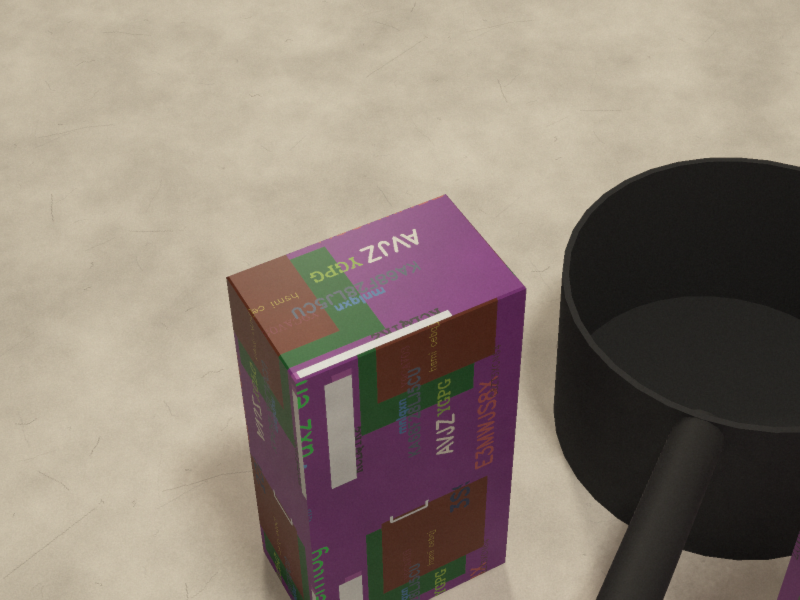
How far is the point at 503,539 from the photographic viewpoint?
2.079ft

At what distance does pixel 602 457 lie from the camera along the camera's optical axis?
2.123ft

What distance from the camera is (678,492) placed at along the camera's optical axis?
54.9 cm

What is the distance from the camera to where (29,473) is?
2.252 ft

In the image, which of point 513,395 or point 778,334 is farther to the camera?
point 778,334

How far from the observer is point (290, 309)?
51.4cm

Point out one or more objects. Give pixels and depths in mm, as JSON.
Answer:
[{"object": "box", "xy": [382, 405], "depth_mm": 524}]

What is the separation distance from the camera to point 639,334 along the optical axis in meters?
0.740

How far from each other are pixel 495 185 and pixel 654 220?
0.137 meters

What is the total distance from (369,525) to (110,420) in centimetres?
19.1

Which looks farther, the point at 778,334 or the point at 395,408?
the point at 778,334

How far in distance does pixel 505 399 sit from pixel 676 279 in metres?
0.218

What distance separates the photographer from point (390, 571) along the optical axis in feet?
1.979

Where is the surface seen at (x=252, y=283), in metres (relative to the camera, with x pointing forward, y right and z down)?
(0.523, -0.054, -0.006)

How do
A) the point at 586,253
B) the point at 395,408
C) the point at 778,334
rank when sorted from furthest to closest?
the point at 778,334
the point at 586,253
the point at 395,408

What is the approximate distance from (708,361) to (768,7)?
0.324 metres

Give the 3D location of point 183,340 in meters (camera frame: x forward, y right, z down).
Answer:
(0.745, -0.112, 0.021)

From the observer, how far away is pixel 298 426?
509 millimetres
